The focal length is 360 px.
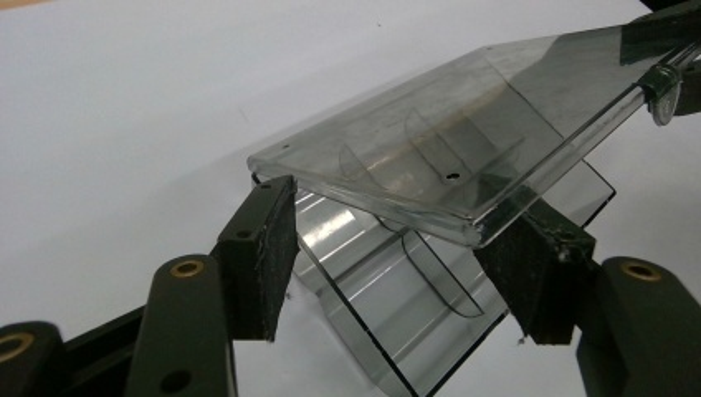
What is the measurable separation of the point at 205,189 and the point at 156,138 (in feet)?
0.149

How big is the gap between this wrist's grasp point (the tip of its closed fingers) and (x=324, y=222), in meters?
0.103

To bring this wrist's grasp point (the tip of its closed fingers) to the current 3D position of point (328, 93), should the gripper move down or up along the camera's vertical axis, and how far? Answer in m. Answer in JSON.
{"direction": "up", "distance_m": 0.078}

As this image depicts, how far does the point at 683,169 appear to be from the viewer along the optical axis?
31.6cm

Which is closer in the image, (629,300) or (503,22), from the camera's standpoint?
(629,300)

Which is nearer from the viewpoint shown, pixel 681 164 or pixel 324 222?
pixel 324 222

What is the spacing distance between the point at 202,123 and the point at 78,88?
7.5 centimetres

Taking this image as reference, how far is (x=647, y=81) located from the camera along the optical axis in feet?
0.466

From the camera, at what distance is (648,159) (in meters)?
0.313

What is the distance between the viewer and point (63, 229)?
0.178 meters

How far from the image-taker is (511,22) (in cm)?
36.1

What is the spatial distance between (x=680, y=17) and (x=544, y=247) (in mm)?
188

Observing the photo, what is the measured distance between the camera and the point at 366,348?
6.29 inches

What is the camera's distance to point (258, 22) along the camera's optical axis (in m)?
0.277

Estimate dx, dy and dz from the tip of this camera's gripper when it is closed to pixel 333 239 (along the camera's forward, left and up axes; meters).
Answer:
(0.096, 0.020, -0.021)

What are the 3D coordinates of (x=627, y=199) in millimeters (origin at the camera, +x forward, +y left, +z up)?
(284, -221, 0)

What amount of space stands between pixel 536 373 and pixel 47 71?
13.36 inches

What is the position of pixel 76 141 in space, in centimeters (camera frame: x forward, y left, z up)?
(20.0, 15.4, 3.2)

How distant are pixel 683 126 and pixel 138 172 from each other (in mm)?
468

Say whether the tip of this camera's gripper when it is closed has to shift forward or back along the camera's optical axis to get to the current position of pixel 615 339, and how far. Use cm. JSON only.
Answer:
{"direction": "back", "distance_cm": 5.6}

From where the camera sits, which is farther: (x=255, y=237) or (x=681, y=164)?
(x=681, y=164)

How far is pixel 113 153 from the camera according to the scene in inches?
7.94

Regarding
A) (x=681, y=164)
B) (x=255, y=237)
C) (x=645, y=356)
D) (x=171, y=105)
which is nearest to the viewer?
(x=645, y=356)

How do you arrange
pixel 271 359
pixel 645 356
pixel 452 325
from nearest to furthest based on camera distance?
pixel 645 356
pixel 271 359
pixel 452 325

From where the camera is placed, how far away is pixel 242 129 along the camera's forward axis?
0.228m

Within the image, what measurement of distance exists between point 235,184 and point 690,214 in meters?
0.356

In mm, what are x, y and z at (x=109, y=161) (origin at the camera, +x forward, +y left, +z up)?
(199, 135, 21)
